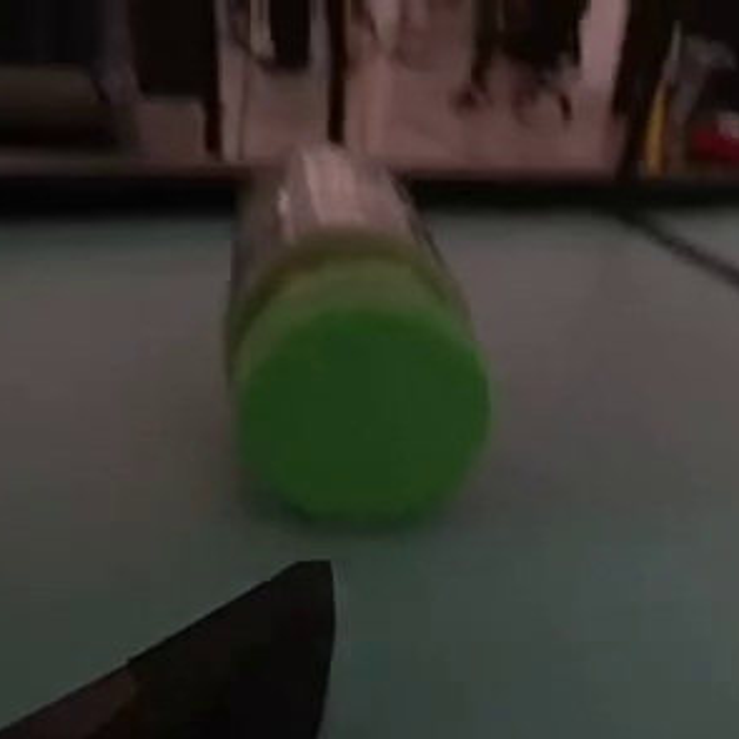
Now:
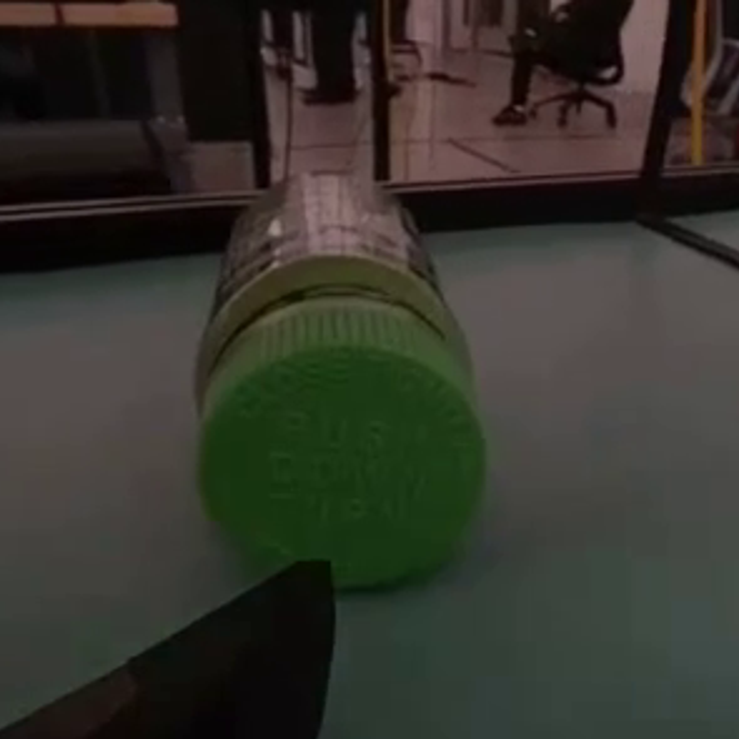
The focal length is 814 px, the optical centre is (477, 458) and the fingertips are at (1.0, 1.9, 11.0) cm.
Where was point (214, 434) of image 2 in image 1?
[250, 397]
